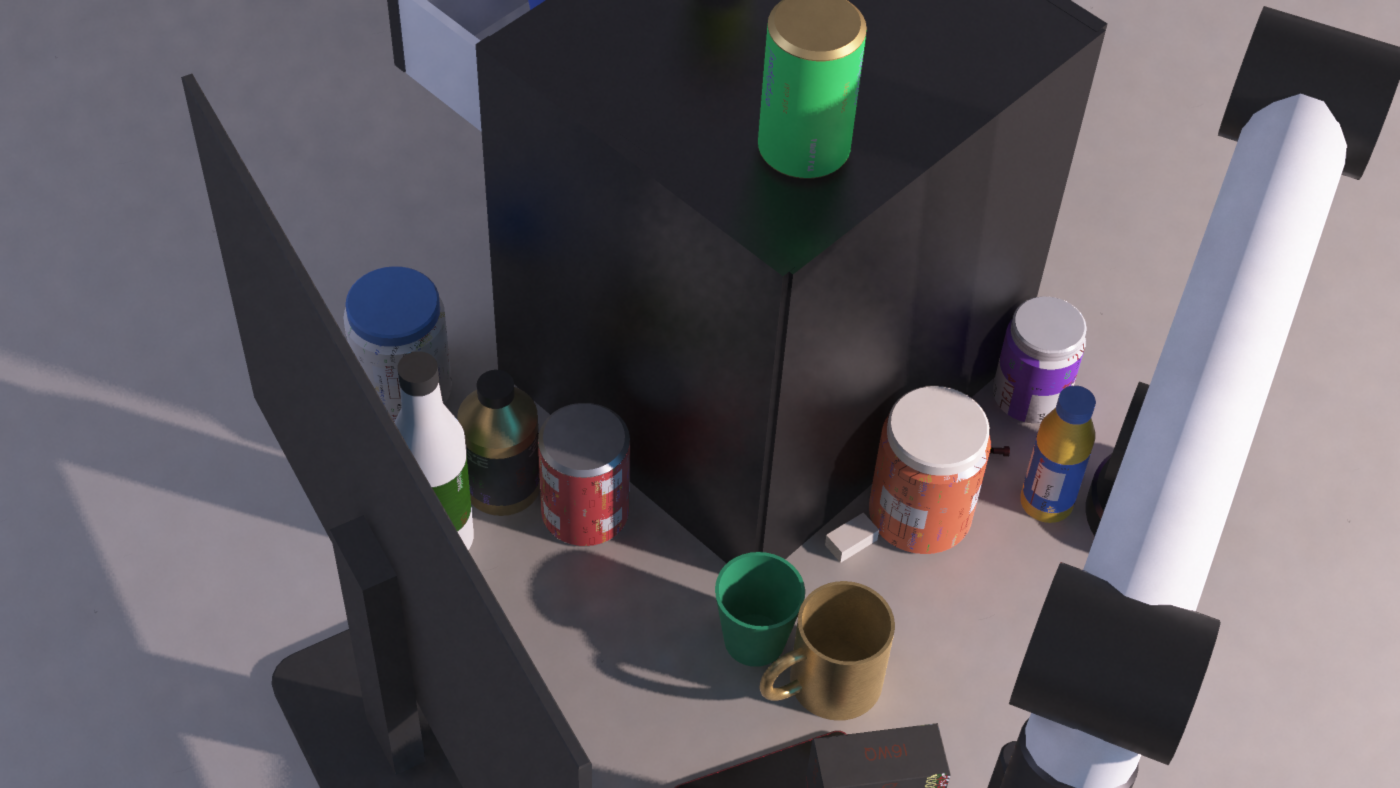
the jar @ 1039,357 z-depth: 1.75 meters
the can @ 584,474 z-depth: 1.65 meters
the bottle @ 500,445 z-depth: 1.67 meters
the point at 822,465 z-depth: 1.67 meters
the point at 806,655 z-depth: 1.60 meters
the point at 925,526 z-depth: 1.70 meters
